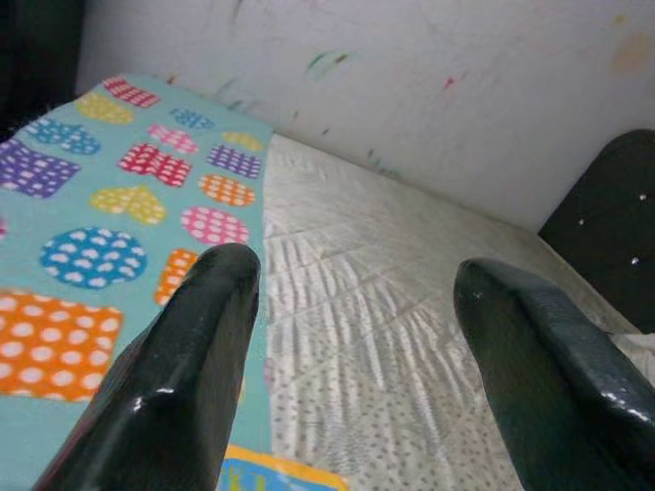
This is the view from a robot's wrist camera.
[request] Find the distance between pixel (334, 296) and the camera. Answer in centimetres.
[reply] 75.9 cm
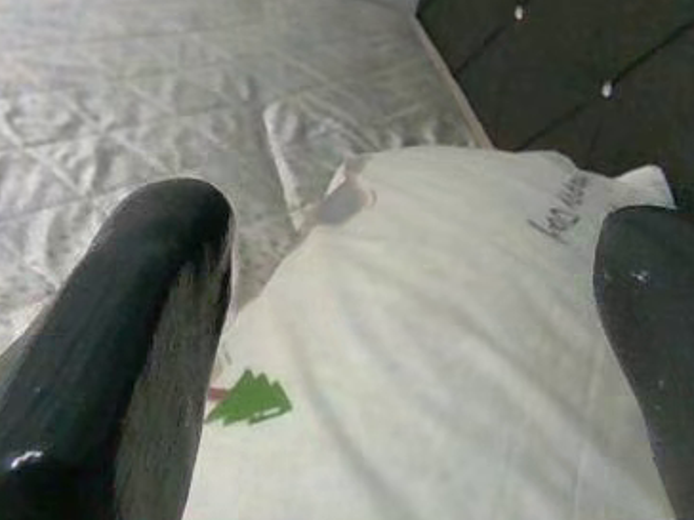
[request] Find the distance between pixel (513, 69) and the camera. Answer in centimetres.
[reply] 103.6 cm
